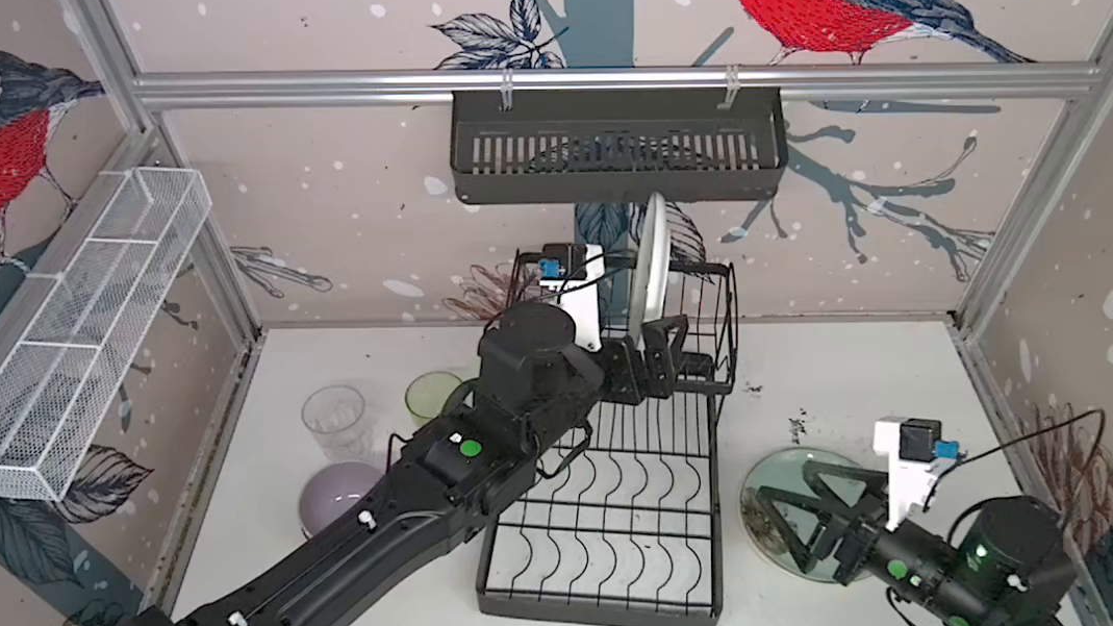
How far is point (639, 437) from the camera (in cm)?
105.7
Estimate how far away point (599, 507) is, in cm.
99.1
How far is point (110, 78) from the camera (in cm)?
91.6
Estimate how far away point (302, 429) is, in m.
0.998
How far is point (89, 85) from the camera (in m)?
0.896
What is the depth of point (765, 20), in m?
0.924
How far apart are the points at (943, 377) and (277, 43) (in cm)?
105.1
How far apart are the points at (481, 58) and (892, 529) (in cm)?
73.2
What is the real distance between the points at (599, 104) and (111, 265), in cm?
60.7
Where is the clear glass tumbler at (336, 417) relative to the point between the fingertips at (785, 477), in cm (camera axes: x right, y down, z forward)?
-53.5, -4.2, 36.8
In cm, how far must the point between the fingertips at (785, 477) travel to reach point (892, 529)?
10.7
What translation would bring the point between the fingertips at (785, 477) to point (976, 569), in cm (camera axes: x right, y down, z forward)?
9.9, 5.0, -15.0
